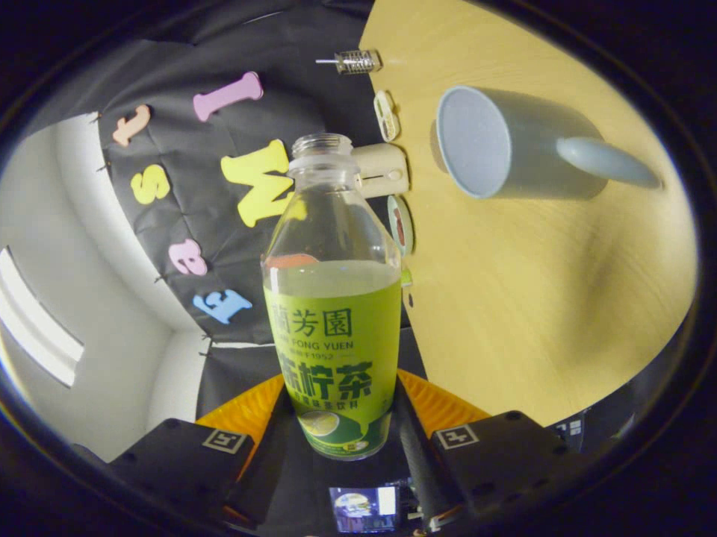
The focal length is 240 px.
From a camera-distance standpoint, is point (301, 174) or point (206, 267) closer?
point (301, 174)

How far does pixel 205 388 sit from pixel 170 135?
5.142 feet

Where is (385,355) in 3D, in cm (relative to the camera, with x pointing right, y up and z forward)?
(1.2, -4.2, 9.6)

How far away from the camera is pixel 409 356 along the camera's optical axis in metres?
1.106

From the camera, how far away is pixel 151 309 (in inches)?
60.73

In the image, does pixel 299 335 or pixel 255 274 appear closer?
pixel 299 335

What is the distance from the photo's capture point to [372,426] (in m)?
0.096

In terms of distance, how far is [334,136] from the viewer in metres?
0.091

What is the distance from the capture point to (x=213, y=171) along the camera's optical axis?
0.743 m

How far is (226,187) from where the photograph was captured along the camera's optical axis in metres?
0.797

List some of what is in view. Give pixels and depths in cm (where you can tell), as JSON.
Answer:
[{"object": "light wood-grain table", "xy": [530, 299], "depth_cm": 20.9}, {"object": "bottle", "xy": [332, 299], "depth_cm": 8.2}, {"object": "cup", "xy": [517, 145]}]

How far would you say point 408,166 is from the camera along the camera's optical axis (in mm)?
548

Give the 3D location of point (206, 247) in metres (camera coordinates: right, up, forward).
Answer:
(-0.722, 0.118, 0.979)

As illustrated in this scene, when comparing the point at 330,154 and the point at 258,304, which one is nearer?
the point at 330,154

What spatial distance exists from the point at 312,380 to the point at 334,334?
1.11 inches

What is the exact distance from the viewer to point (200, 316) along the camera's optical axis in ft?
4.297

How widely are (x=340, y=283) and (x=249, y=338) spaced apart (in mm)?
1546

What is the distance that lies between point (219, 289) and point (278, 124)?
988 millimetres
